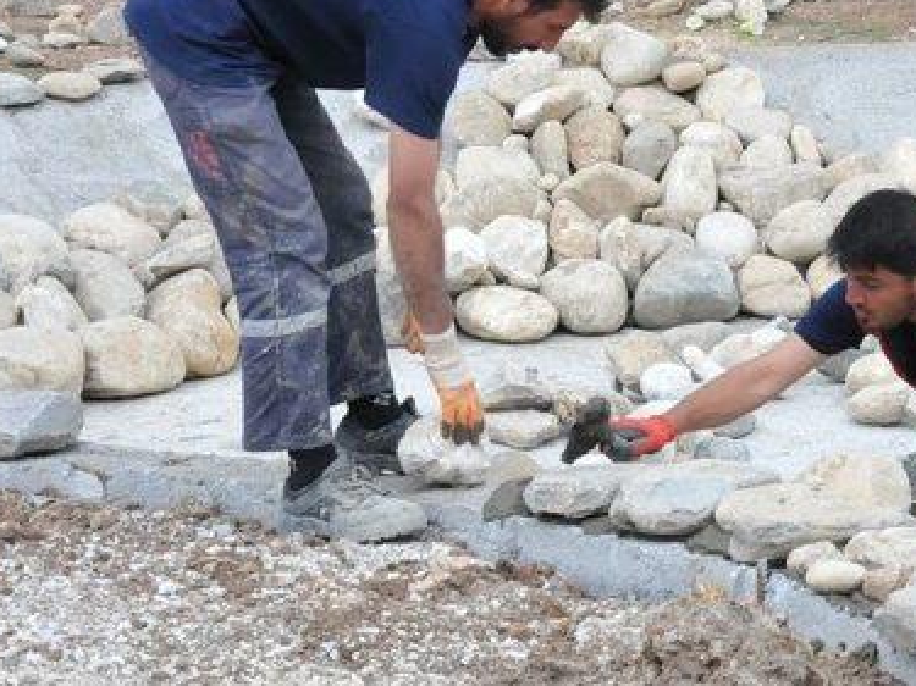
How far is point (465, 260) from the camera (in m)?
8.656
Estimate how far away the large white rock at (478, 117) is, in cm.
977.3
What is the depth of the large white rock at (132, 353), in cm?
787.5
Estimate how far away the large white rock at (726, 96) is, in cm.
1007.0
